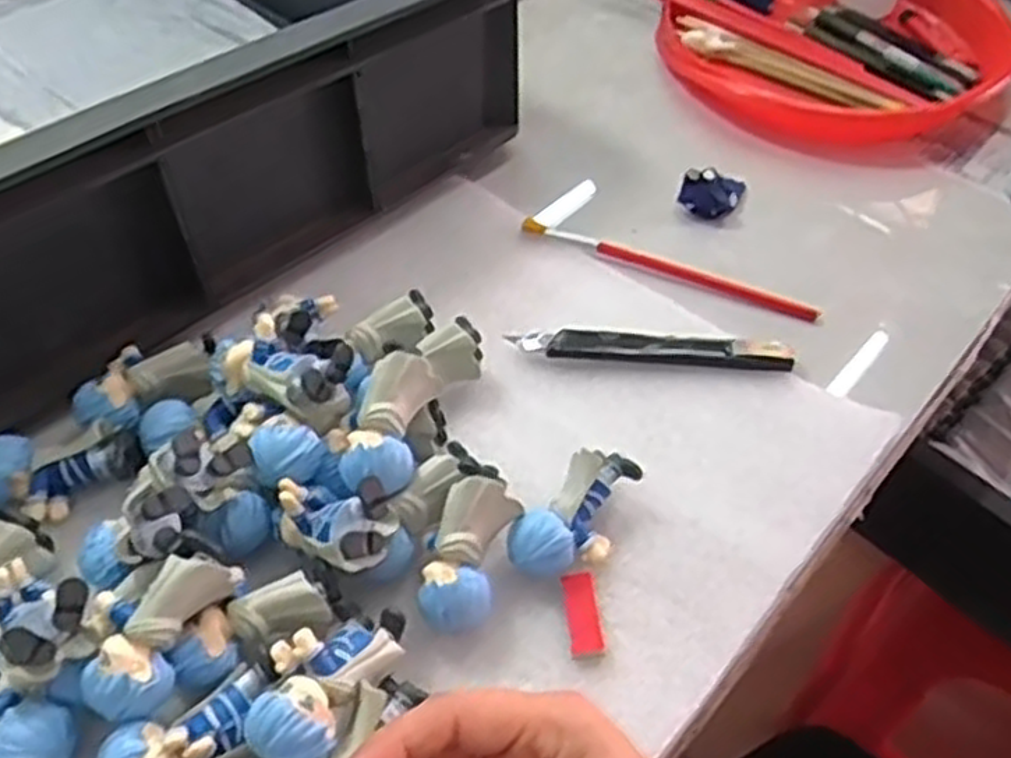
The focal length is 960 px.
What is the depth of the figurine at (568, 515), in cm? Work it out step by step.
Edges: (631, 459), (527, 575)
True size across the view ≈ 6.4 cm
Apparent size = √((631 - 527)² + (575 - 459)²) = 156 px
Depth = focal length · true size / apparent size = 960 · 6.4 / 156 = 39.4 cm
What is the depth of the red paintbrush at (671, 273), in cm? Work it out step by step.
Edges: (522, 223), (821, 316)
True size across the view ≈ 17.1 cm
Apparent size = √((821 - 522)² + (316 - 223)²) = 313 px
Depth = focal length · true size / apparent size = 960 · 17.1 / 313 = 52.4 cm
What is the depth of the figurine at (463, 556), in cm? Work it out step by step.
Edges: (492, 477), (442, 633)
True size across the view ≈ 6.3 cm
Apparent size = √((492 - 442)² + (633 - 477)²) = 164 px
Depth = focal length · true size / apparent size = 960 · 6.3 / 164 = 36.9 cm
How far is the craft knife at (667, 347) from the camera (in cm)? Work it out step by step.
Edges: (504, 337), (793, 356)
True size across the view ≈ 14.4 cm
Apparent size = √((793 - 504)² + (356 - 337)²) = 290 px
Depth = focal length · true size / apparent size = 960 · 14.4 / 290 = 47.7 cm
